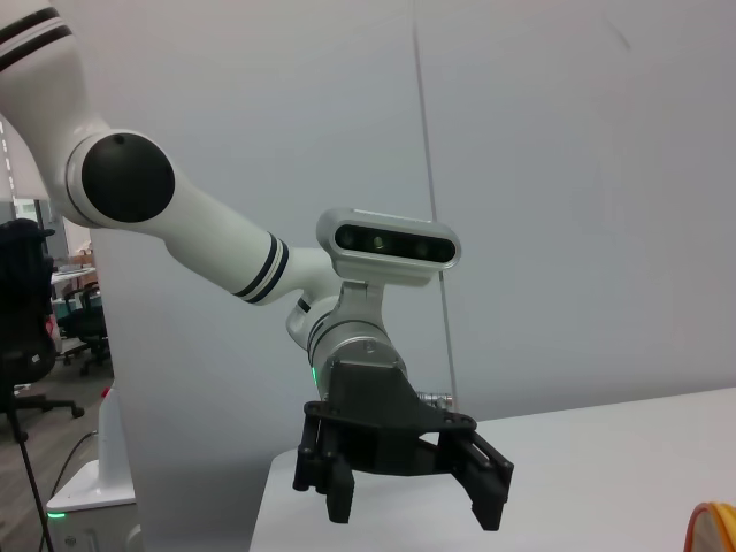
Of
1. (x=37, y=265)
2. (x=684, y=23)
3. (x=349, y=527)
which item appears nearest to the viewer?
(x=349, y=527)

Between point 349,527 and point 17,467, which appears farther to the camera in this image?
point 17,467

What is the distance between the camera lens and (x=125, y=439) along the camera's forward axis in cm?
89.5

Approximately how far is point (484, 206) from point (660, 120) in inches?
9.23

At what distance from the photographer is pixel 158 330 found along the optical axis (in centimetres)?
87.8

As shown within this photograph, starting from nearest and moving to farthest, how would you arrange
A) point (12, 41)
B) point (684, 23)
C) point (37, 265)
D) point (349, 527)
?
point (12, 41) → point (349, 527) → point (684, 23) → point (37, 265)

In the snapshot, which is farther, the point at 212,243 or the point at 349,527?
the point at 349,527

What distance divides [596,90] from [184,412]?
65.1cm

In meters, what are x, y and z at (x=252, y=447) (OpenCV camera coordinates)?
(-0.159, 0.219, 0.899)

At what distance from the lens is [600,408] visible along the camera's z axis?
0.861m

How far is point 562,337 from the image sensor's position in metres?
0.897

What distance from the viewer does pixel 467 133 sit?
0.866 m

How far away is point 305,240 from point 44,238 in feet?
10.471

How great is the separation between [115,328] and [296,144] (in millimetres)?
322

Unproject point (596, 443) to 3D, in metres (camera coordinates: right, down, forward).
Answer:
(0.235, 0.177, 0.749)

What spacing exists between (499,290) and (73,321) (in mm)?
4515

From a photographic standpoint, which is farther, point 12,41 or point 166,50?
point 166,50

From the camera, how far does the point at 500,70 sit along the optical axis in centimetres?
85.4

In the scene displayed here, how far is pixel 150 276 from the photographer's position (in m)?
0.868

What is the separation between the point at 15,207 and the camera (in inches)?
212.58

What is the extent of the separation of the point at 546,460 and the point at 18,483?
8.934 ft

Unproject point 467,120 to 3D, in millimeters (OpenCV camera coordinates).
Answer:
(114, -195, 863)

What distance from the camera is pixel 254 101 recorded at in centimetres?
85.6
